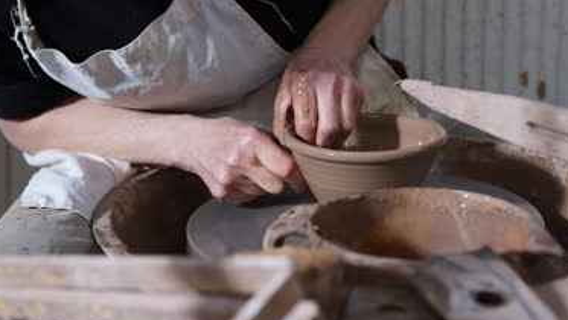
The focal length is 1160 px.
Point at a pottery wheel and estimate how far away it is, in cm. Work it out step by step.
Location: (265, 209)
Opposite edges: (186, 230), (533, 206)
Size in pixels = sqrt((533 - 186)**2 + (230 - 206)**2) = 348 px
True size ~ 33.9 cm
Depth = focal length * true size / size in pixels = 1160 * 33.9 / 348 = 113.0 cm
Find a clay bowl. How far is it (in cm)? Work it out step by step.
Location: (410, 227)
Opposite edges: (267, 230), (541, 227)
Size in pixels = sqrt((541 - 267)**2 + (230 - 227)**2) = 274 px
True size ~ 21.7 cm
Depth = focal length * true size / size in pixels = 1160 * 21.7 / 274 = 91.9 cm
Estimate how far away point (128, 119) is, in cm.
128.1
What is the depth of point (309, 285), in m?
0.79
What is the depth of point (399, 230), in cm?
93.5
